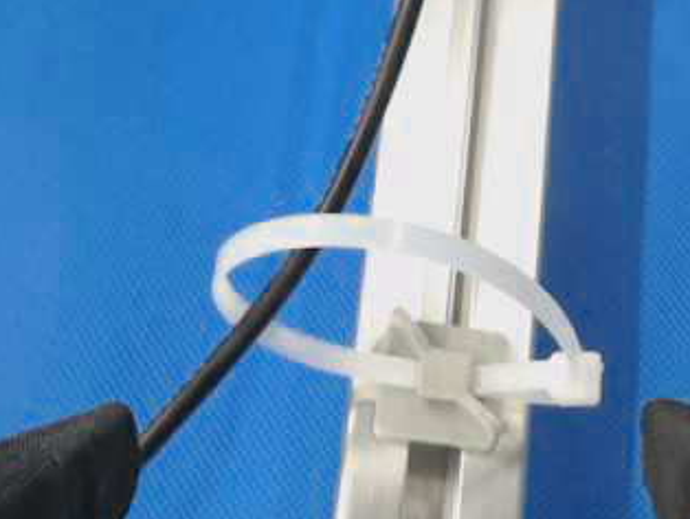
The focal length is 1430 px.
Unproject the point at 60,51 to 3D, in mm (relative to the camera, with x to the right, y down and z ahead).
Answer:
(-56, -41, 288)

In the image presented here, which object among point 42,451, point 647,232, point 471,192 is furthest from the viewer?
point 647,232

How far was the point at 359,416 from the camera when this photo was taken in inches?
8.79

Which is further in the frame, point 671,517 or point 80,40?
point 80,40

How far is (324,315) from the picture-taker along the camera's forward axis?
0.859ft

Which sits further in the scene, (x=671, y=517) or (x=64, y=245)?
(x=64, y=245)

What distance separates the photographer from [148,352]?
258 millimetres

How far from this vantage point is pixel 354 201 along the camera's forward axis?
27.3 cm

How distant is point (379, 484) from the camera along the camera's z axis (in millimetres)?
219

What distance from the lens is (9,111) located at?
281mm

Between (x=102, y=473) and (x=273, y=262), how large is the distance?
12.4cm

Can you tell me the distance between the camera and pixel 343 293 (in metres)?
0.27

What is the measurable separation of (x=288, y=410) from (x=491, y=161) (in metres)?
0.06

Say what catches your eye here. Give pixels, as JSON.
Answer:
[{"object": "wire", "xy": [335, 199]}]

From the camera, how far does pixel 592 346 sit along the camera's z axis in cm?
26.1

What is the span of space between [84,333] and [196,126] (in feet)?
0.16

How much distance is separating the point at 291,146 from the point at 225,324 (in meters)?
0.04

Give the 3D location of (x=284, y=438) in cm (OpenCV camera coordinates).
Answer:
(-1.1, 3.2, 25.1)
